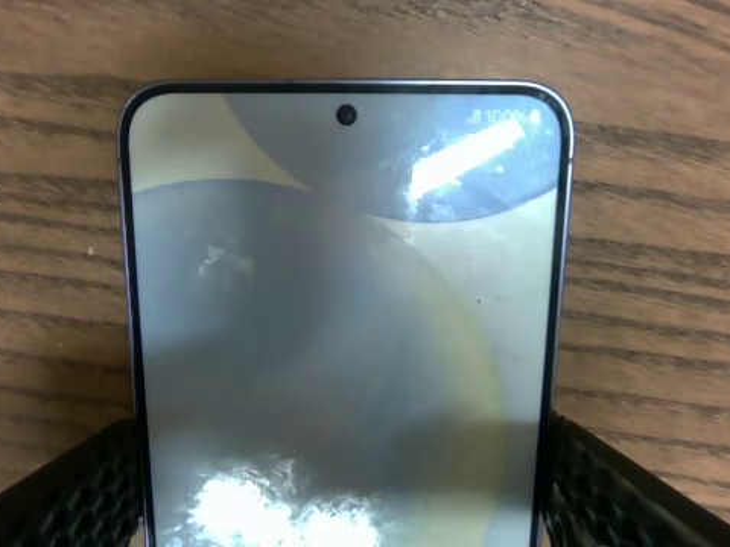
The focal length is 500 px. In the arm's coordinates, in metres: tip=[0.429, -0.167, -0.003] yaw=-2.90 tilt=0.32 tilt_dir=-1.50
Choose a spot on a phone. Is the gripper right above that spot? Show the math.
Phone: at (345, 304)
Where the gripper would land: (326, 449)
Error right in the picture ≈ 0.003 m
Error up in the picture ≈ 0.029 m
Picture right, in the arm's axes = (cos(yaw), sin(yaw)) = (cos(-2.90), sin(-2.90)) = (-0.971, -0.239)
Picture up, in the arm's axes = (-sin(yaw), cos(yaw)) = (0.239, -0.971)
Move = error right · picture right + error up · picture up = 0.003 · (-0.971, -0.239) + 0.029 · (0.239, -0.971) = (0.004, -0.029) m
Target = tip + move = (0.429, -0.167) + (0.004, -0.029) = (0.433, -0.196) m
Length of the move = √(0.004² + (-0.029)²) = 0.029 m
Lined up (within 0.02 m)? 0.029 ≥ 0.02, so no
